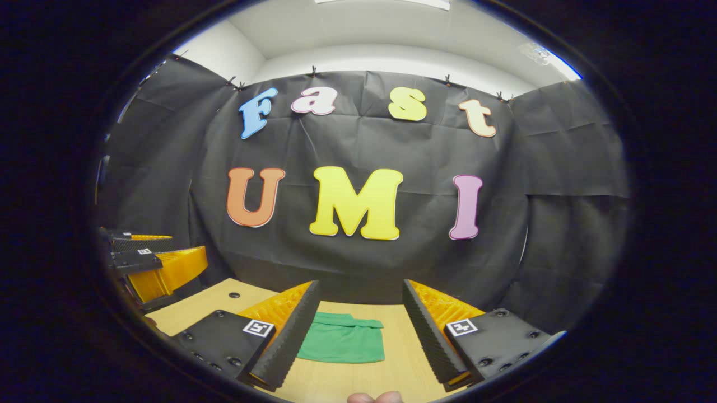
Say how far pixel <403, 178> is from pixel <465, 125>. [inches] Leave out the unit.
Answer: 21.1
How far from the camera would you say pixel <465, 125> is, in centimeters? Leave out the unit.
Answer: 74.4
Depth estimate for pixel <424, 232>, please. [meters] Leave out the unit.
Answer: 0.677
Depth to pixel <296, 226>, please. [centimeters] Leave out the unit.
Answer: 69.1
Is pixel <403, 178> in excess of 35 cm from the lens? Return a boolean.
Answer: True
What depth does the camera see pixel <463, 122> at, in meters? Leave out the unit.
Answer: 0.748
